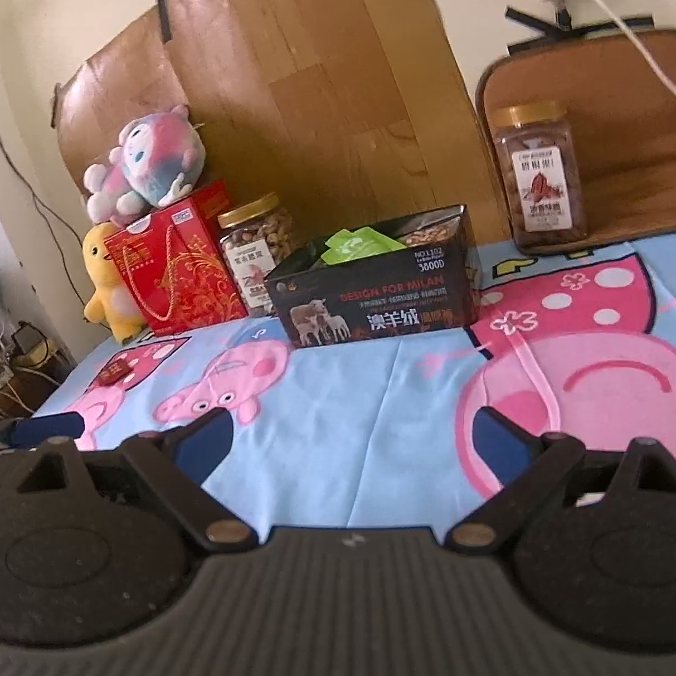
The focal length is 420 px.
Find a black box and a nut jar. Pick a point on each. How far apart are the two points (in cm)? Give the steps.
Black box: pixel (418, 289), depth: about 35.9 cm
Nut jar: pixel (254, 241), depth: about 52.2 cm
Offset in the image plane: about 19.7 cm
Depth offset = 52.2 - 35.9 = 16.3 cm
Total distance = sqrt(offset in the image plane^2 + depth offset^2) = sqrt(19.7^2 + 16.3^2) = 25.6 cm
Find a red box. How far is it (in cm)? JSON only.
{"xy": [168, 261], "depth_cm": 57.0}
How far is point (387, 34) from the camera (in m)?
0.459
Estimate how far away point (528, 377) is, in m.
0.275
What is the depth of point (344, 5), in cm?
44.5
